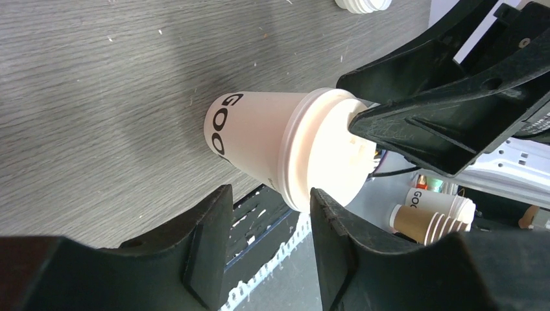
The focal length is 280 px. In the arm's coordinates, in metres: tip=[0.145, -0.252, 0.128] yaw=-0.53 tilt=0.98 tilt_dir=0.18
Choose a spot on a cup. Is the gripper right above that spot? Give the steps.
Cup: pixel (277, 133)
Where the gripper would land: (163, 151)
Offset right in the image ~ 0.028 m
Offset up in the image ~ 0.024 m
Image right, in the arm's axes = (cos(yaw), sin(yaw)) = (cos(-0.53), sin(-0.53)) = (0.863, -0.506)
Image up, in the arm's axes = (-sin(yaw), cos(yaw)) = (0.506, 0.863)
Move = offset right * image right + offset up * image up = 0.028 * (0.863, -0.506) + 0.024 * (0.506, 0.863) = (0.036, 0.007) m
Goal = tip + move = (0.145, -0.252) + (0.036, 0.007) = (0.181, -0.245) m
Distance to move = sqrt(0.036**2 + 0.007**2) = 0.037 m
Lined up (within 0.02 m)? 0.037 >= 0.02, so no
